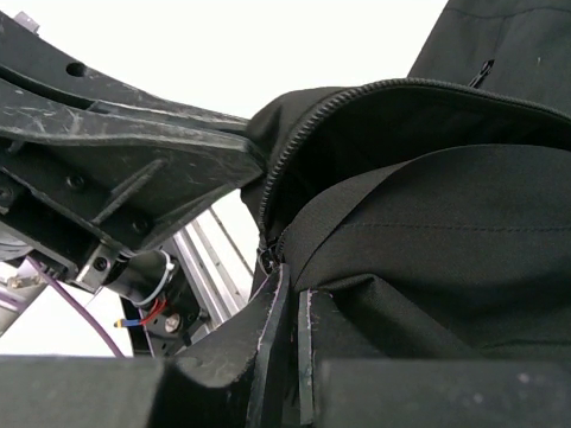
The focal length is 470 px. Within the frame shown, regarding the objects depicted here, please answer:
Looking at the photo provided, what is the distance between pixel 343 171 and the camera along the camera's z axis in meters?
0.18

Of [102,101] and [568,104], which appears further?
[568,104]

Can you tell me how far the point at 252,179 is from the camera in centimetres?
16.7

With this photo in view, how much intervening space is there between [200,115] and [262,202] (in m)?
0.04

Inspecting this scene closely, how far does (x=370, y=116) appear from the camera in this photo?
0.526ft

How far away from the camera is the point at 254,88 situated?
2.186 ft

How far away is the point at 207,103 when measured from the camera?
74.7 cm

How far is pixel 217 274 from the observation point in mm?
499

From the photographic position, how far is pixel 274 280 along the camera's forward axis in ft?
0.44

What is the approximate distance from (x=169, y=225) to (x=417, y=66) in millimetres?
266

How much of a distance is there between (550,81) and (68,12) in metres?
0.63

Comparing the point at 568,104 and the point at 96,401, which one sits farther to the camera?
the point at 568,104

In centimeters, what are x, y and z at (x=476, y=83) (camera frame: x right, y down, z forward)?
(12.7, -8.7, 30.2)

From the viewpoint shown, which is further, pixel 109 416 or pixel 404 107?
pixel 404 107

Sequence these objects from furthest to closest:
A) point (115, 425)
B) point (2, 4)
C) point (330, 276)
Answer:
point (2, 4) → point (330, 276) → point (115, 425)

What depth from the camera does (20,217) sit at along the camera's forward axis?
19.2cm

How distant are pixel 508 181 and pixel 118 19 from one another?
0.67m

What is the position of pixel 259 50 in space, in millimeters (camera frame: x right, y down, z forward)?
(-39, -252, 726)

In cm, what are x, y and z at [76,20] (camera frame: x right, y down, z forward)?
(-28.4, -26.4, 65.8)

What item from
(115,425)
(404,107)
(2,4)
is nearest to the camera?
(115,425)

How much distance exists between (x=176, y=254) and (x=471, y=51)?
37.6 cm

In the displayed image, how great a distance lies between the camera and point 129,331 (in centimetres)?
52.7

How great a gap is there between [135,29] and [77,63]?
56.5cm
